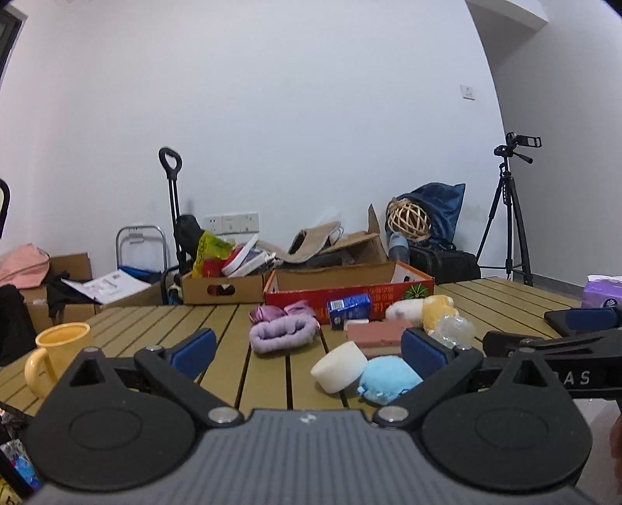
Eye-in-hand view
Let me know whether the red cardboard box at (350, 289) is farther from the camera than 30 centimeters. yes
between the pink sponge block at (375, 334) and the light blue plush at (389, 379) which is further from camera the pink sponge block
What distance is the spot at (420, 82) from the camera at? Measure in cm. 124.3 centimeters
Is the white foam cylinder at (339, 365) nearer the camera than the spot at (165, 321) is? yes
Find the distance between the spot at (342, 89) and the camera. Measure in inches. 48.6 inches
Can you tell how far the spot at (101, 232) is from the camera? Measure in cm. 124.2 centimeters
